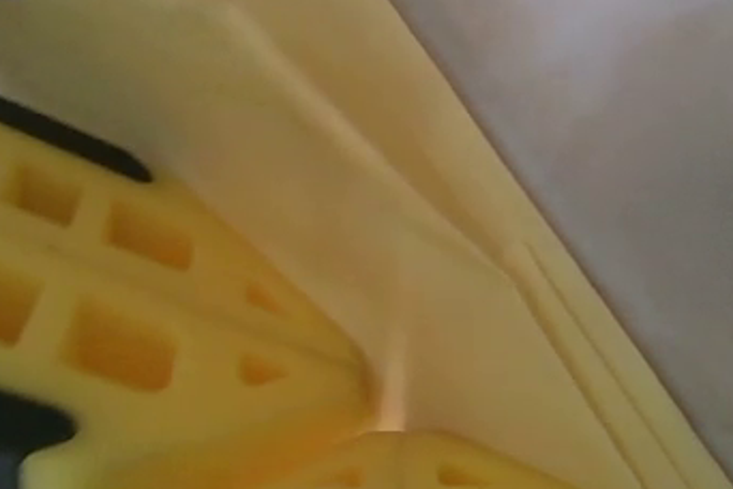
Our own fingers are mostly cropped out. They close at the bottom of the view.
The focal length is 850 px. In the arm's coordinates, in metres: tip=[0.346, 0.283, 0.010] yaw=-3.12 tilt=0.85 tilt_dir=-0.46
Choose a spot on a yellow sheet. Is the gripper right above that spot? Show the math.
Yellow sheet: pixel (202, 24)
Spot straight below the gripper: (407, 475)
Offset right in the picture ≈ -0.032 m
Offset up in the picture ≈ 0.051 m
Picture right, in the arm's axes = (cos(yaw), sin(yaw)) = (cos(-3.12), sin(-3.12)) = (-1.000, -0.022)
Picture up, in the arm's axes = (-sin(yaw), cos(yaw)) = (0.022, -1.000)
Move = offset right × picture right + offset up × picture up = -0.032 × (-1.000, -0.022) + 0.051 × (0.022, -1.000) = (0.033, -0.050) m
Goal = tip + move = (0.346, 0.283) + (0.033, -0.050) = (0.379, 0.233) m
Distance to move = √(0.033² + (-0.050)²) = 0.060 m
Lined up (within 0.02 m)? 0.060 ≥ 0.02, so no
